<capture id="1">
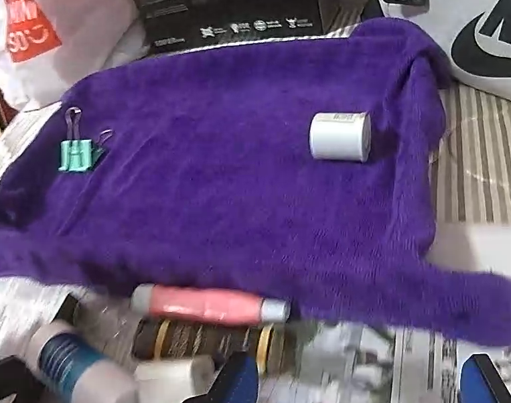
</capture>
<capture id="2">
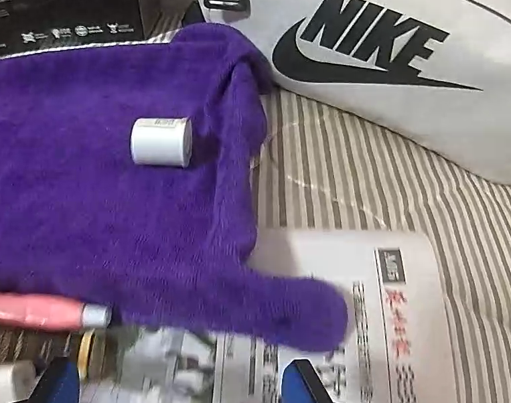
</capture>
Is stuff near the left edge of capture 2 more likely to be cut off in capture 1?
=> No
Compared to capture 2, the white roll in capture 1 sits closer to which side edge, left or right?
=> Right
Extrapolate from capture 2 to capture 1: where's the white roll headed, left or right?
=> Right
